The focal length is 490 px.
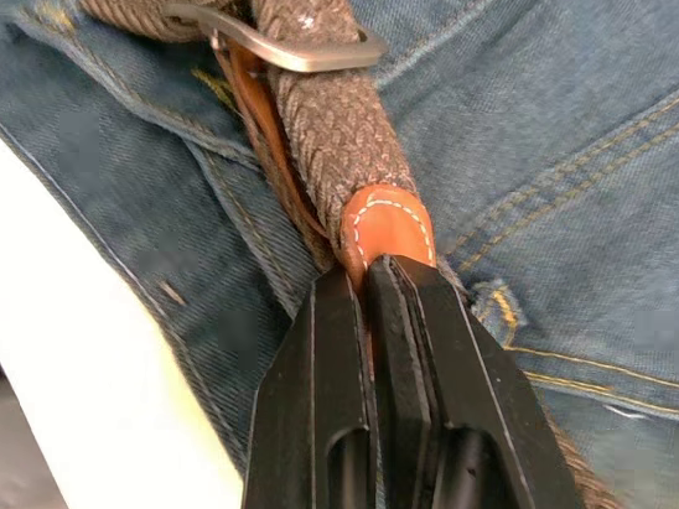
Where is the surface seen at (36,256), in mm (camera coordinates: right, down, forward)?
(-100, 1, 159)

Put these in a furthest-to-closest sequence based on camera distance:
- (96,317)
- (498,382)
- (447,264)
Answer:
1. (96,317)
2. (447,264)
3. (498,382)

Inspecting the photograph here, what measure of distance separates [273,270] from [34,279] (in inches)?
3.62

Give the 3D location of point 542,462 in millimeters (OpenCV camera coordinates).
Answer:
(23, 24, 56)

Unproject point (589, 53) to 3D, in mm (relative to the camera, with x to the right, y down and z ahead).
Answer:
(72, -58, 139)

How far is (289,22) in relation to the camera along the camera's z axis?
0.315 feet

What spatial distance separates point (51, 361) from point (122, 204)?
5.5cm

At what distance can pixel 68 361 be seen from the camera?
0.152 metres

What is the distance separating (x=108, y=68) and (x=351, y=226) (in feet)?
0.305

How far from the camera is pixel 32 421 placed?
14.8 centimetres

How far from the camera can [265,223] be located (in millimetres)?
122

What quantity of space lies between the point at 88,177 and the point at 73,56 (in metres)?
0.035

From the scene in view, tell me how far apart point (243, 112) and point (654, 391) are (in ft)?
0.401

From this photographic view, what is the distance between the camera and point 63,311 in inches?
6.09

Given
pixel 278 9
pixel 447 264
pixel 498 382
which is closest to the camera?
pixel 498 382

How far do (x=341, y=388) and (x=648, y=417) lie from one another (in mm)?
102

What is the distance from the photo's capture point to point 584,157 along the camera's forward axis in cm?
13.2

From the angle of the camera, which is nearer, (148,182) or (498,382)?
(498,382)

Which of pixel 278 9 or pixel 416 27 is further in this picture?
pixel 416 27

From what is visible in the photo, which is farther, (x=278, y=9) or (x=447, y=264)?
(x=447, y=264)

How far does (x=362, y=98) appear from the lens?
3.89 inches

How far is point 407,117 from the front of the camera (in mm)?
132

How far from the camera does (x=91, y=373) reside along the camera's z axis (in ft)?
0.495
